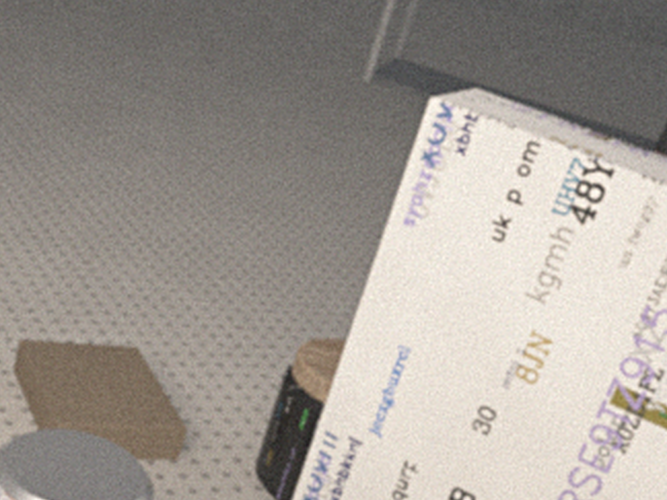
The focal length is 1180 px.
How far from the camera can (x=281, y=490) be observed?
2.422ft

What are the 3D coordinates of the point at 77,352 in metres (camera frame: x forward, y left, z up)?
(0.800, 0.177, -0.071)

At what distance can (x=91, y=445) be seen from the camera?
53.5cm

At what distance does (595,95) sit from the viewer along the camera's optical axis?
2.763 m

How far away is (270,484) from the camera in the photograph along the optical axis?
0.744 meters

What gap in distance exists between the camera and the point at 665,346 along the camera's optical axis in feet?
1.584

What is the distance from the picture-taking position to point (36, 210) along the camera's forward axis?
1.099 meters

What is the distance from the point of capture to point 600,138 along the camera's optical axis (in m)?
0.524

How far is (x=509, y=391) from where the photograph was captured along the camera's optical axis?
513mm

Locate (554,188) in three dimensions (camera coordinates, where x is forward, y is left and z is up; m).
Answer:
(0.490, -0.088, 0.024)

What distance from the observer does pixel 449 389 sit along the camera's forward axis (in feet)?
1.722
